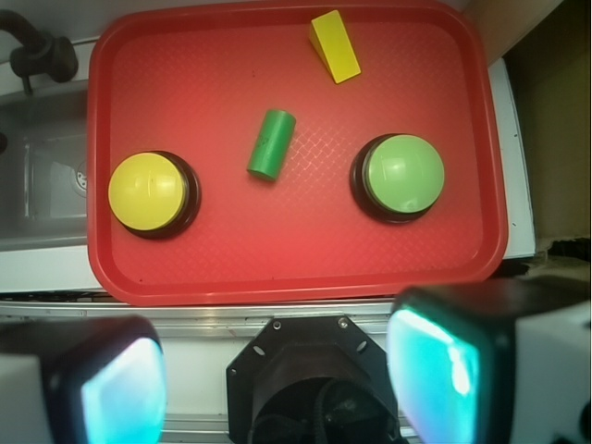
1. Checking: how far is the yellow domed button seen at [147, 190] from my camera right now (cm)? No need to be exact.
I'd estimate 26 cm.
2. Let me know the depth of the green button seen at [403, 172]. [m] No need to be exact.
Maybe 0.27 m.
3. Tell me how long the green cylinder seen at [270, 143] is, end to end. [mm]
It's 64 mm long.
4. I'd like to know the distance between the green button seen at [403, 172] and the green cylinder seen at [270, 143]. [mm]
~121 mm
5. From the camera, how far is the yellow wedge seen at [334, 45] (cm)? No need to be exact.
Close to 30 cm.
